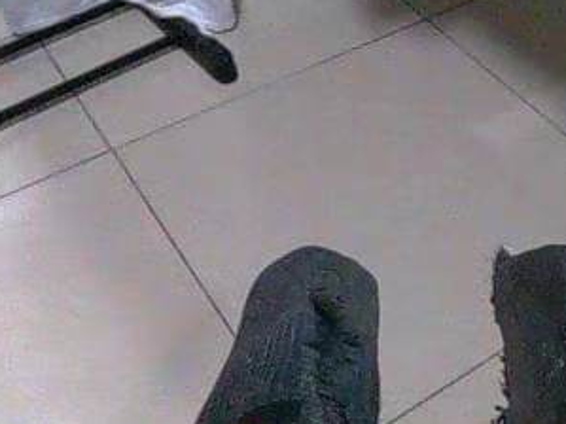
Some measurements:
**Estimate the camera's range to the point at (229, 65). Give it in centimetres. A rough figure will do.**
Approximately 106 cm.

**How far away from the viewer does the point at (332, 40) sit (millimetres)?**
Approximately 1098 mm.

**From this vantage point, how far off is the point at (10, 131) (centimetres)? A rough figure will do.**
Approximately 105 cm.

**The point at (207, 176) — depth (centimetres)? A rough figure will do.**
Approximately 96 cm.

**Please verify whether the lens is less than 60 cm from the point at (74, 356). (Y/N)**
N.

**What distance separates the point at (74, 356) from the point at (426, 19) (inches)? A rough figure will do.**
Approximately 26 in.

